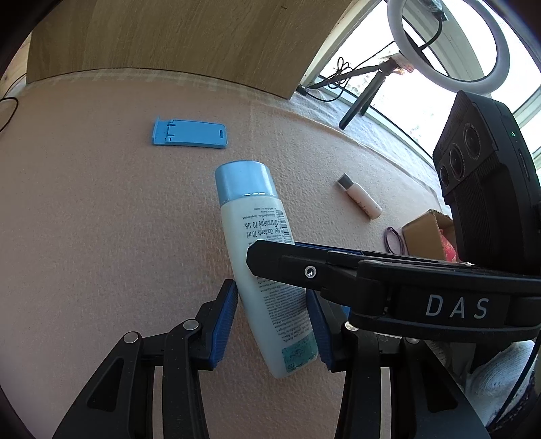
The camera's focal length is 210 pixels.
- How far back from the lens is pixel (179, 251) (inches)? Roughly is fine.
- 5 in.
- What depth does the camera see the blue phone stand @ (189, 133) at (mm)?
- 180 mm from the camera.
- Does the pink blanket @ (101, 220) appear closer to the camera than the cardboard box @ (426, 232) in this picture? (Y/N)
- Y.
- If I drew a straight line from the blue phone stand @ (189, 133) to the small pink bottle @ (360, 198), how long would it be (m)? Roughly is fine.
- approx 0.21 m
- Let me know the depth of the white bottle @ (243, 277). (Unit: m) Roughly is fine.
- 0.11 m or so.
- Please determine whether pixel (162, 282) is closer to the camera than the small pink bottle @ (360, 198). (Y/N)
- Y.
